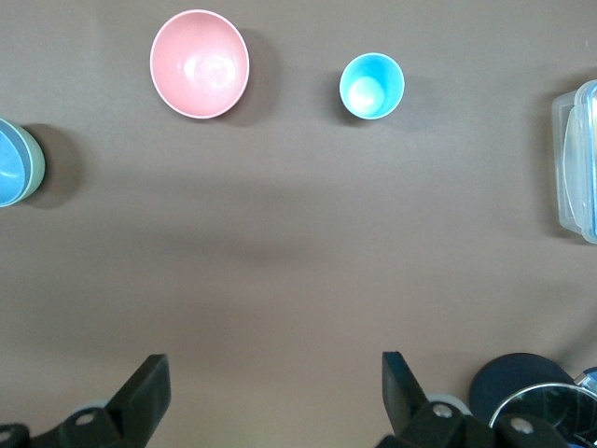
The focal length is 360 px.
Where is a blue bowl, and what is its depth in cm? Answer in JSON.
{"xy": [7, 167], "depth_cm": 56.0}
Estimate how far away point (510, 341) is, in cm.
56.7
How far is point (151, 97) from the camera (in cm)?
53.9
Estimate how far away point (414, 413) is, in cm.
11.1
